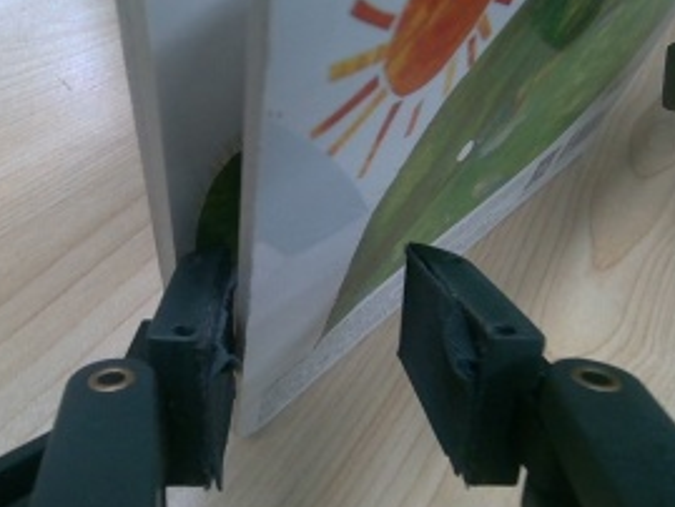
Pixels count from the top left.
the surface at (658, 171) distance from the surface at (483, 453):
20.1 centimetres
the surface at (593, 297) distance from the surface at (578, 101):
6.1 centimetres
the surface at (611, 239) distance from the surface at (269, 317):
15.6 centimetres
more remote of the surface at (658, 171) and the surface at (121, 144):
the surface at (658, 171)
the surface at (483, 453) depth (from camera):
7.1 centimetres
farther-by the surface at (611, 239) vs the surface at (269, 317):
11.4 centimetres
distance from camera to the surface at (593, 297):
18.6 centimetres
